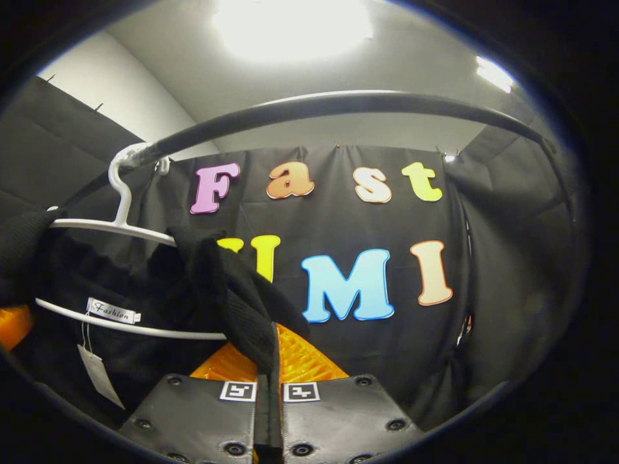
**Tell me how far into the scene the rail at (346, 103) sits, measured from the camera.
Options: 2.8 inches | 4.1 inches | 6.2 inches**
4.1 inches

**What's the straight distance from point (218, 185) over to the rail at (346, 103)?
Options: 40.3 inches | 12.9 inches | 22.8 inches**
40.3 inches

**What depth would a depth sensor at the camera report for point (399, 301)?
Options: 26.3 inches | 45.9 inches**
26.3 inches

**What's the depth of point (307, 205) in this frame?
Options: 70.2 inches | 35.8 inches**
35.8 inches

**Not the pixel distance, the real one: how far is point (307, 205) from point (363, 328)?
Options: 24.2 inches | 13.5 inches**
24.2 inches

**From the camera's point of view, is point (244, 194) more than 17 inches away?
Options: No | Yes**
Yes

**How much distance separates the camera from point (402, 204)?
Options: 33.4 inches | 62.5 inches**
33.4 inches

